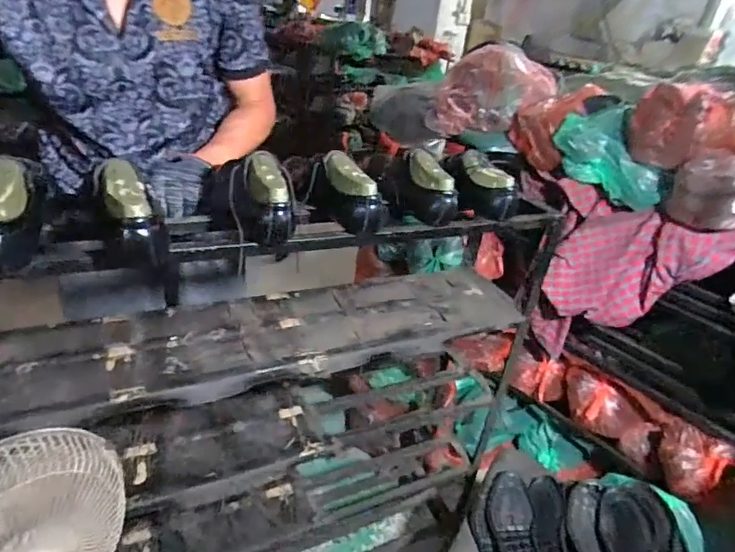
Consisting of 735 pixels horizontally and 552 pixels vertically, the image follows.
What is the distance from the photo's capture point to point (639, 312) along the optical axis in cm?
120.0

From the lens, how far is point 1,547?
1.354 feet

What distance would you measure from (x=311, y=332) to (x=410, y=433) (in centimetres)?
78.7

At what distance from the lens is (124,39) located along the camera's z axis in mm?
771

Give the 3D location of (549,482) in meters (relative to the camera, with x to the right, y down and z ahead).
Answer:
(0.404, 0.458, 1.093)

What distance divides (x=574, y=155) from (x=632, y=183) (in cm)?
14.6

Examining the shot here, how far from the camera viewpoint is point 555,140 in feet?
4.039

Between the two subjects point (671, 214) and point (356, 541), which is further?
point (356, 541)

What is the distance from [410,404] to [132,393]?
1.017m

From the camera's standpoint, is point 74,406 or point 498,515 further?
point 498,515

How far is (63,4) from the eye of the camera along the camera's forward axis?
731mm

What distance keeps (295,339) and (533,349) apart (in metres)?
0.885

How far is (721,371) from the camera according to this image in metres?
1.248

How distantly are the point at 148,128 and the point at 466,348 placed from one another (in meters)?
1.171

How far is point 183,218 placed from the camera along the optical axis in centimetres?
78.8

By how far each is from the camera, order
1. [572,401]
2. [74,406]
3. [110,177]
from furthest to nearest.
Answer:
[572,401], [74,406], [110,177]

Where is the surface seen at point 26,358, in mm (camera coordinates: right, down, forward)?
(-521, 126, 738)

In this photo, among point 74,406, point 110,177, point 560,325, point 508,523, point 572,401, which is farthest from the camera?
point 572,401

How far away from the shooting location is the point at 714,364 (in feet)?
4.147

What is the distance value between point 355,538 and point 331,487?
180 millimetres

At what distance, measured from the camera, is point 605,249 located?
1207mm

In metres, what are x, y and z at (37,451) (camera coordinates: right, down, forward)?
(-0.303, 0.161, 0.443)

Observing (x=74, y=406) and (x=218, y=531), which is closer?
(x=74, y=406)
